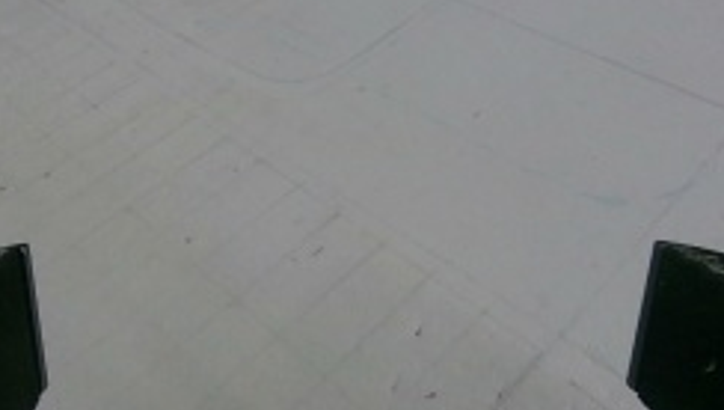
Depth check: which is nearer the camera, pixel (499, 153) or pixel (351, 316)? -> Pixel (351, 316).
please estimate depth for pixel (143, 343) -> 18.6 cm.
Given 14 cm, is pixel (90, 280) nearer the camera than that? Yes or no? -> No.
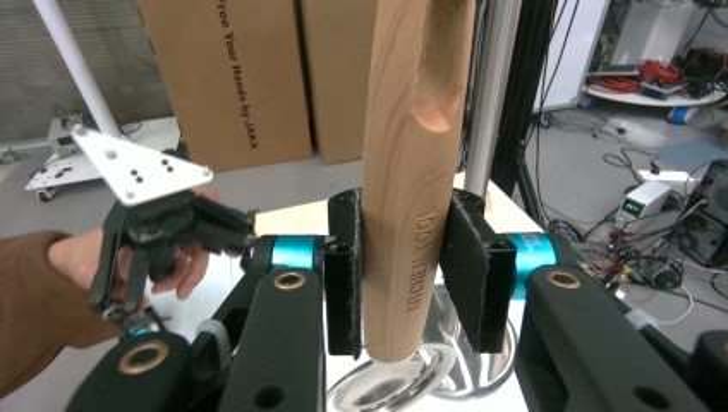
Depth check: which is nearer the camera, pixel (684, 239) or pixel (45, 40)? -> Pixel (684, 239).
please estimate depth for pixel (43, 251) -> 33.1 cm.
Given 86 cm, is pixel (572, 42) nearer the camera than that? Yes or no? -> No.
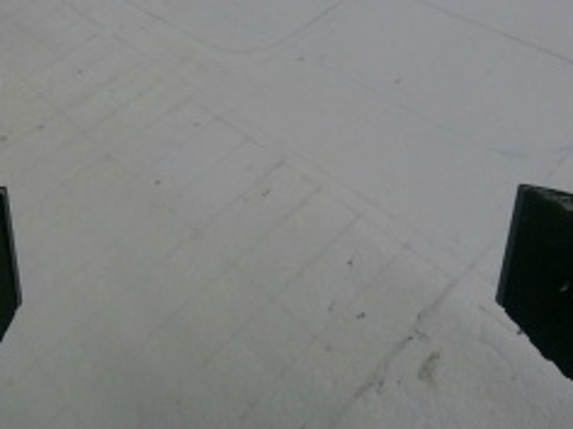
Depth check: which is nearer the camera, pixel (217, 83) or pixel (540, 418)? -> Pixel (540, 418).
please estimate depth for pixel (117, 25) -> 27.6 cm.
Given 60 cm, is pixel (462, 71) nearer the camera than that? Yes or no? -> Yes.
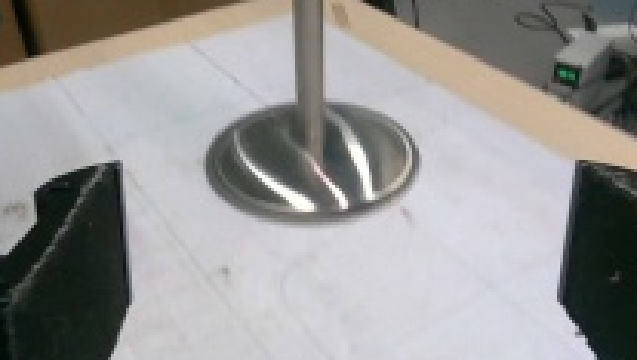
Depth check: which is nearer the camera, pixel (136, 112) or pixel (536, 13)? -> Pixel (136, 112).
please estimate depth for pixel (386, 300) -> 36.2 cm.
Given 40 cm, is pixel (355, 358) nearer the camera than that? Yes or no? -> Yes.
